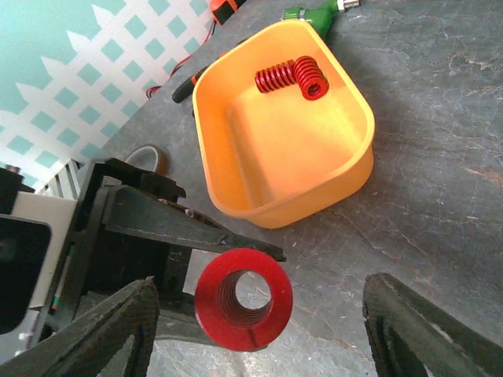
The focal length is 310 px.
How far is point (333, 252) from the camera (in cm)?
27.6
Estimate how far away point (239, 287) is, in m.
0.30
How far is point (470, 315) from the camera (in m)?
0.21
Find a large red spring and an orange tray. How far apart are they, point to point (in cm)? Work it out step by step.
Large red spring: at (278, 76), depth ≈ 37.9 cm
Orange tray: at (285, 155), depth ≈ 35.0 cm
Offset in the image plane ≈ 10.1 cm
Depth offset = 37.9 - 35.0 = 2.9 cm
Straight-line distance = sqrt(offset in the image plane^2 + depth offset^2) = sqrt(10.1^2 + 2.9^2) = 10.5 cm
